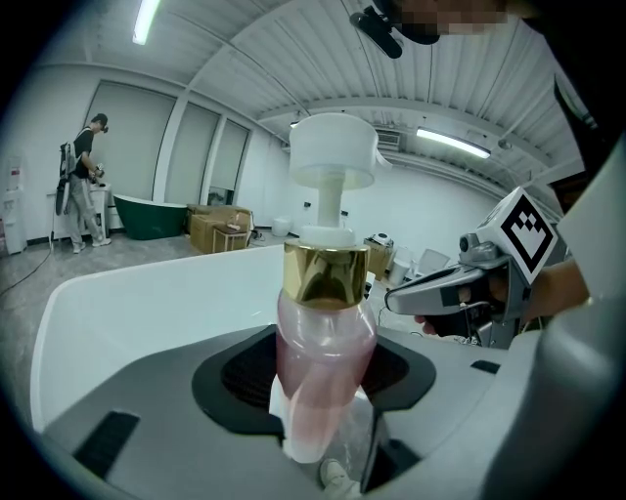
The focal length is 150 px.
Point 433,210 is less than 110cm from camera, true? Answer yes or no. no
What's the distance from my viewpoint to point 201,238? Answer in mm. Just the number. 1795
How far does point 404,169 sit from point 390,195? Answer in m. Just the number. 0.718
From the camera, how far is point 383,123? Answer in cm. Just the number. 212.4
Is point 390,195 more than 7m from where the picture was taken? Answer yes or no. no
